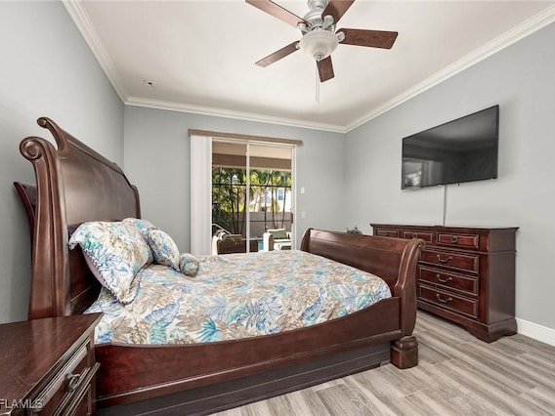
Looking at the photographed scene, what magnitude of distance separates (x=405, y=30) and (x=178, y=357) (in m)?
3.14

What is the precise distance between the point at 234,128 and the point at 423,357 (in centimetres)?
400

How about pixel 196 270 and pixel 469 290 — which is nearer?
pixel 196 270

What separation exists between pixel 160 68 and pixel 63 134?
7.33 feet

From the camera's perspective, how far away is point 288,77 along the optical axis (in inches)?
129

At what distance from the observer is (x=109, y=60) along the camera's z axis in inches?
117

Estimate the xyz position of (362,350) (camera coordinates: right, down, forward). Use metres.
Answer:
(0.60, 0.99, 1.78)

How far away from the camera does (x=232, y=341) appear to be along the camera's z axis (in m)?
1.41

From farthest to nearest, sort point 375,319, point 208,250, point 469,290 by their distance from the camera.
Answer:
1. point 208,250
2. point 469,290
3. point 375,319

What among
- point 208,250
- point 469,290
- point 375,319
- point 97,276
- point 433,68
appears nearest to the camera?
point 97,276

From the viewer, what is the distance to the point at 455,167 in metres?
2.82

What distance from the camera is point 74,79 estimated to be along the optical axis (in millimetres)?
2257

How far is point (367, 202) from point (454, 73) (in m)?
2.20

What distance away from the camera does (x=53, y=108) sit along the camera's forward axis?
191cm

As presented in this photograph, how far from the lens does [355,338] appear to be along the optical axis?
1.69 metres

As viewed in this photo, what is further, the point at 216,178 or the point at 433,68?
the point at 216,178

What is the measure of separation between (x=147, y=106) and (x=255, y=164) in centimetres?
190

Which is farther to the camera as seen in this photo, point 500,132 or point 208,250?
point 208,250

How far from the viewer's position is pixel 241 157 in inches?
182

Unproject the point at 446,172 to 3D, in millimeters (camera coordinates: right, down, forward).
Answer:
(1978, -417, 2943)

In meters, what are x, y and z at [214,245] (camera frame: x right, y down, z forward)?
(-1.04, 0.63, 4.38)

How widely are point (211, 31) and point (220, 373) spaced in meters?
2.80

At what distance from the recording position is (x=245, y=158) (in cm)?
463
